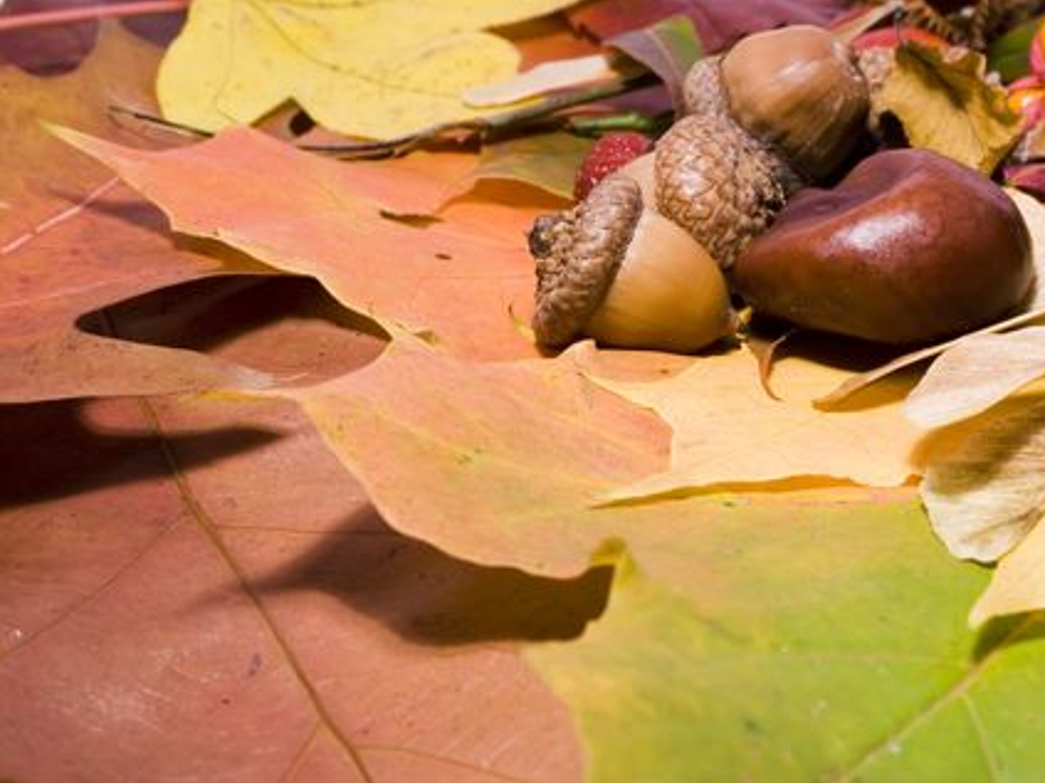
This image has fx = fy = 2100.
The acorn cap @ (581, 258) has a depth from the camera of 227 millimeters.
In the real world, the longest dimension of the acorn cap @ (581, 258) is about 20 millimeters.
The overall length of the glossy brown chestnut @ (893, 253) works out to 30 millimeters.
